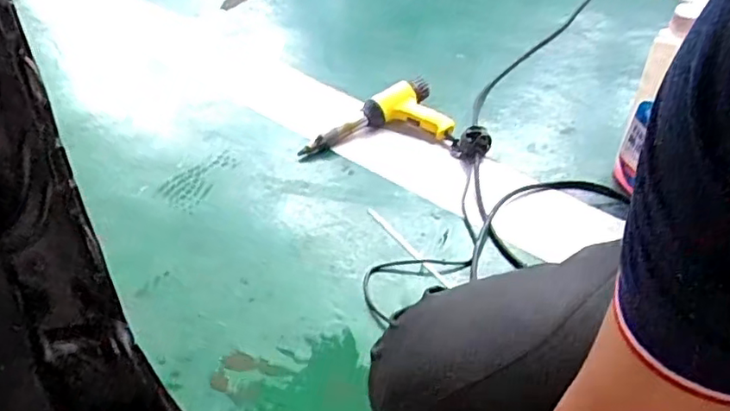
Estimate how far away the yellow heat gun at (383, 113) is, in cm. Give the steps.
Edges: (299, 150), (488, 150)
Real size ≈ 37.0 cm
Size in the image = 488 − 299 = 189 px
Focal length ≈ 620 px
Distance from the camera = focal length × real size / size in the image = 620 × 37.0 / 189 = 121.4 cm
